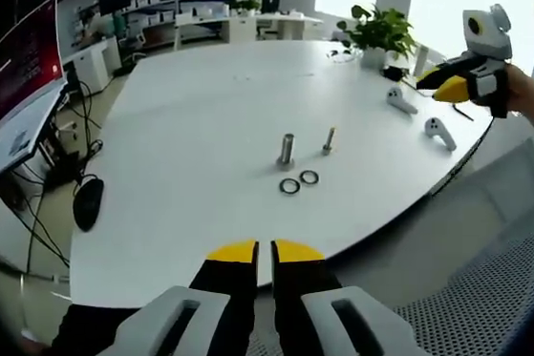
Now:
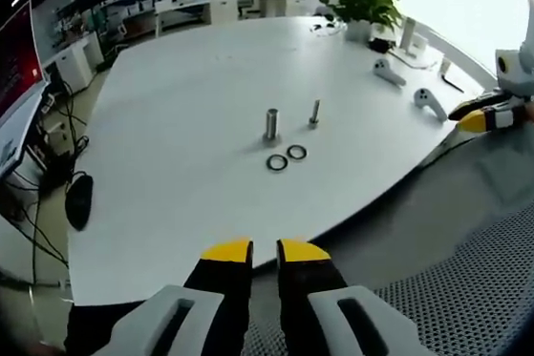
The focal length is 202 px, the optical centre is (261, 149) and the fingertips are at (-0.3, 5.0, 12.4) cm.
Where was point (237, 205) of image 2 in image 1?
[247, 224]
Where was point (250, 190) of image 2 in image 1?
[262, 211]
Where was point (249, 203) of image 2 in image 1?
[260, 223]
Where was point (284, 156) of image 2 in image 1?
[297, 180]
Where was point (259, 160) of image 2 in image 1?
[272, 183]
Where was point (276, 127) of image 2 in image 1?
[291, 152]
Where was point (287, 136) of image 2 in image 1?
[300, 161]
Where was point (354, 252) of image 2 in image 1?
[358, 278]
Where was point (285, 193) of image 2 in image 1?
[296, 215]
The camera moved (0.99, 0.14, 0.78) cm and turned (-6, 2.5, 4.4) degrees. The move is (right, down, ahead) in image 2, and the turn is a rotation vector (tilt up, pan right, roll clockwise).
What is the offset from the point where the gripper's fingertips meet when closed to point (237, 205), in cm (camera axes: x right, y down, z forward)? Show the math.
Same point in image 1: (247, 224)
Lens distortion: small
With the camera's turn undone = (247, 224) rotated by (6, -2.5, -4.4) degrees = (244, 202)
Parallax in x = 244 - 237 = 7 px, too small to triangulate
Estimated depth ≈ 28.0 cm
Right of the camera ≈ -3.4 cm
Down from the camera ≈ 8.0 cm
Offset = (right, down, depth) - fingertips = (-3.4, 8.0, 28.0) - (-0.3, 5.0, 12.4) = (-3.1, 3.0, 15.6) cm
Would the fingertips close on that exact spot? no
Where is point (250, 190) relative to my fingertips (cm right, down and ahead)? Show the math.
Same point in image 1: (262, 211)
Lens distortion: small
With the camera's turn undone = (262, 211) rotated by (6, -2.5, -4.4) degrees = (257, 189)
Parallax in x = 257 - 250 = 7 px, too small to triangulate
Estimated depth ≈ 29.8 cm
Right of the camera = (x - centre x) × depth / focal length = (250 - 261) × 29.8 / 202 = -1.6 cm
Down from the camera = (y - centre y) × depth / focal length = (190 - 149) × 29.8 / 202 = 6.0 cm
Offset = (right, down, depth) - fingertips = (-1.6, 6.0, 29.8) - (-0.3, 5.0, 12.4) = (-1.3, 1.0, 17.4) cm
Would the fingertips close on that exact spot? no
